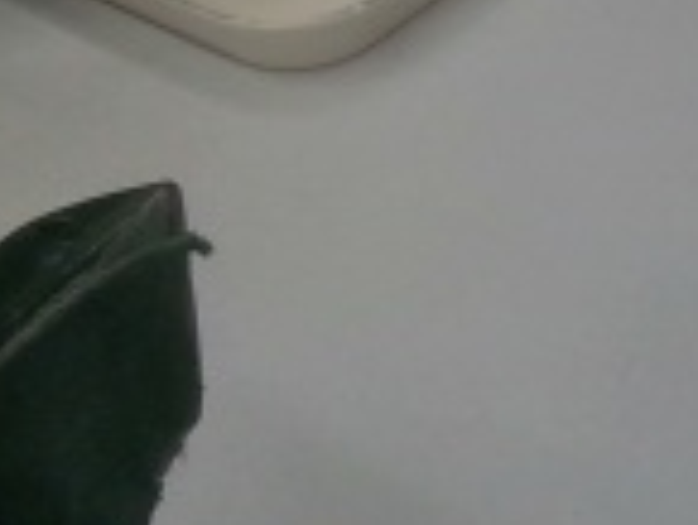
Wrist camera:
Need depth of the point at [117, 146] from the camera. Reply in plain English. About 10.3 inches.
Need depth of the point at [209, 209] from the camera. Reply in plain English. About 9.6 inches.
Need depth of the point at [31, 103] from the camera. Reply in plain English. About 11.0 inches.
